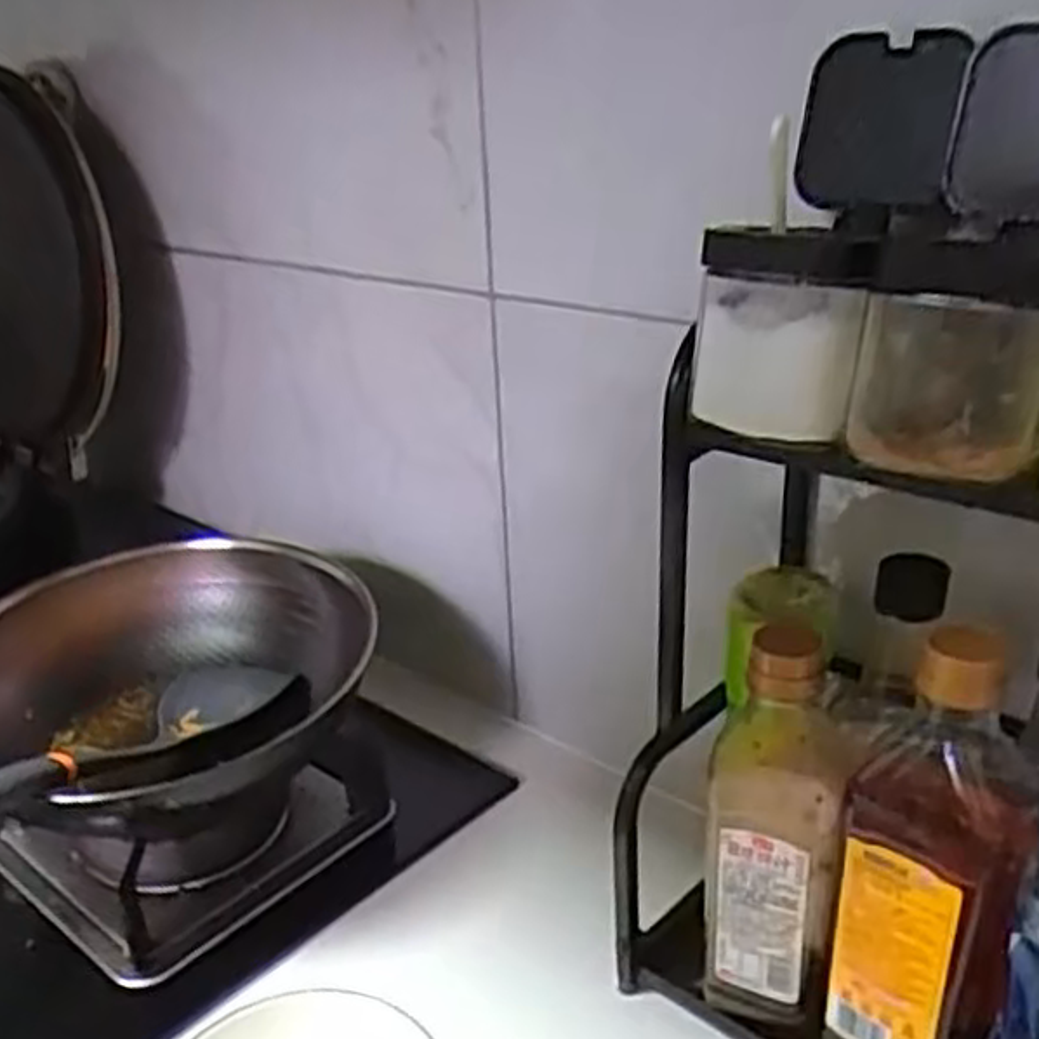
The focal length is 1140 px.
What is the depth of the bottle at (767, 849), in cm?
57.4
